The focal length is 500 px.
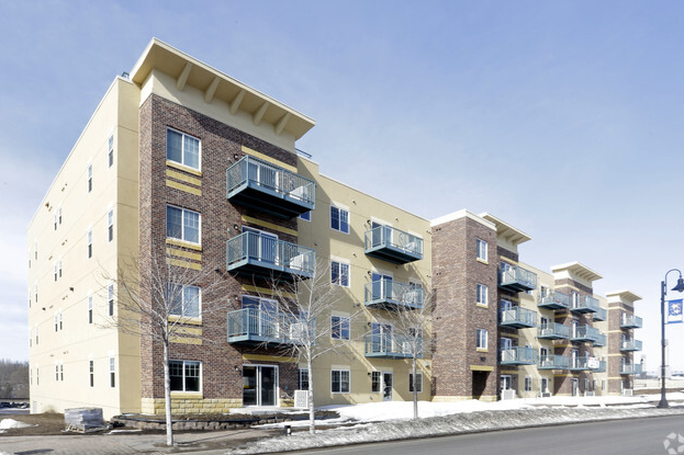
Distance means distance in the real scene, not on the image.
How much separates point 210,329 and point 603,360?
176 feet

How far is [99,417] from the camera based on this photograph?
58.5 feet

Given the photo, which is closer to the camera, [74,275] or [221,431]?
[221,431]

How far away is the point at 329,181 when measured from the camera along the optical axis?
101ft

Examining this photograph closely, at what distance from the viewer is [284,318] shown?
80.9 ft

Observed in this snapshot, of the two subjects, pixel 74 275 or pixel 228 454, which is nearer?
pixel 228 454

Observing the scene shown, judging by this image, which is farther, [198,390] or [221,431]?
[198,390]

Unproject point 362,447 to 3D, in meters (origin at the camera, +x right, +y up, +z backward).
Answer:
(0.60, -6.41, -14.61)

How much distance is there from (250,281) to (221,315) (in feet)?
7.65

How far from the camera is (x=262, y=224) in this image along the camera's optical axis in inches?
995

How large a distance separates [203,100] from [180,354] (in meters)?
11.7

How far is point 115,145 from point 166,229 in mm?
4394

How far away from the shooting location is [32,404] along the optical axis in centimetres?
3512

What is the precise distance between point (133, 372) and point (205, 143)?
1048cm

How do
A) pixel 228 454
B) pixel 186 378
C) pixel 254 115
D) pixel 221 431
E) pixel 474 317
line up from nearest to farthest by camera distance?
pixel 228 454
pixel 221 431
pixel 186 378
pixel 254 115
pixel 474 317

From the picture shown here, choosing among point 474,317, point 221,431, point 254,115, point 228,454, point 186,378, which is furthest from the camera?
point 474,317

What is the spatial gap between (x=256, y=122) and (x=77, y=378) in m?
15.6

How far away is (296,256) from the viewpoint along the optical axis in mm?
24938

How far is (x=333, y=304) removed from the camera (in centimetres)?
2911

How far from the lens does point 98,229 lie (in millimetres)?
23076

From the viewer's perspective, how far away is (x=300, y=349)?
2384 cm

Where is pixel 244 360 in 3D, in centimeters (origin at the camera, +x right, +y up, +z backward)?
(-450, -611, -2305)

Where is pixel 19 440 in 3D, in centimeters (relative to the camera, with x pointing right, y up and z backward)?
(-963, -635, -1489)
